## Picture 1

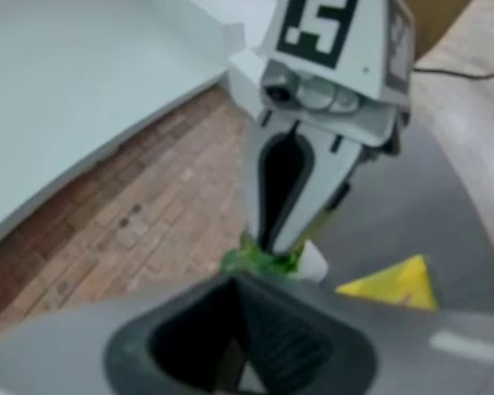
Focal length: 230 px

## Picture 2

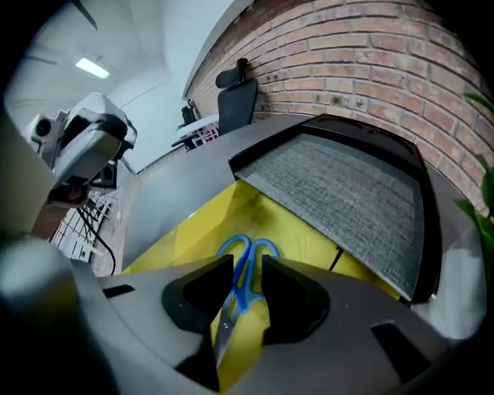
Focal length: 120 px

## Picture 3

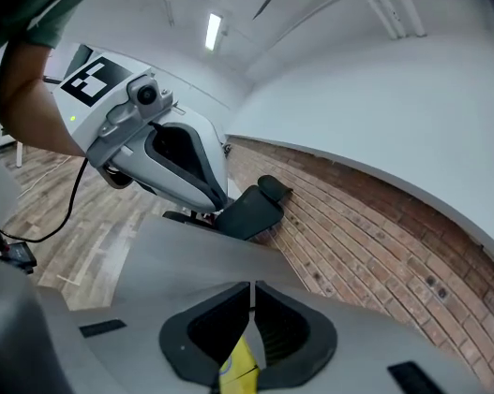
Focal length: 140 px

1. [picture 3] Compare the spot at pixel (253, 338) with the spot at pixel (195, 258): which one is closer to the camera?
the spot at pixel (253, 338)
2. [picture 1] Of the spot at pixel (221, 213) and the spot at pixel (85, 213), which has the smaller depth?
the spot at pixel (85, 213)
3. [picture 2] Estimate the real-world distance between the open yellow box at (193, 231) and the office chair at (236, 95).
about 82.7 cm
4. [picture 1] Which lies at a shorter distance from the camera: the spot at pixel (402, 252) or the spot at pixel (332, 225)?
the spot at pixel (402, 252)
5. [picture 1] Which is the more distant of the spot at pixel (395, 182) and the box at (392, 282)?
the spot at pixel (395, 182)
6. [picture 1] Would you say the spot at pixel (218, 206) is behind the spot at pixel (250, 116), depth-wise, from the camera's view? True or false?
false
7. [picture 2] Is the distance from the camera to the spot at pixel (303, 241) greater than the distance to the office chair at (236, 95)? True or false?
false
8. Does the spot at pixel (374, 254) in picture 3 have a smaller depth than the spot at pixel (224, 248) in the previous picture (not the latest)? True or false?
false
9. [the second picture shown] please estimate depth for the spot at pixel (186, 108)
about 236.4 cm
